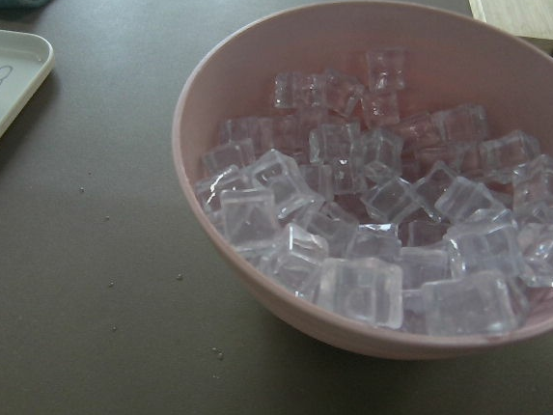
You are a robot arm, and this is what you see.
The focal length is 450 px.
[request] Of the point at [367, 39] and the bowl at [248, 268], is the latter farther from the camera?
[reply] No
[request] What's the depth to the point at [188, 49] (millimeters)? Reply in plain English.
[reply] The depth of the point at [188, 49] is 382 mm.
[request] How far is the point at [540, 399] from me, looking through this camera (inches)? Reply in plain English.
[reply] The camera is separated from the point at [540, 399] by 8.9 in.
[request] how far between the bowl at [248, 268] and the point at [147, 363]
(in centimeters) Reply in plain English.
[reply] Measured in 3D, the distance from the bowl at [248, 268] to the point at [147, 363] is 11.1 cm.
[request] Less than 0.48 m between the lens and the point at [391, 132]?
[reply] Yes
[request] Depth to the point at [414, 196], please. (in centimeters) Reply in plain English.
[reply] In this image, the depth of the point at [414, 196] is roughly 23.7 cm.
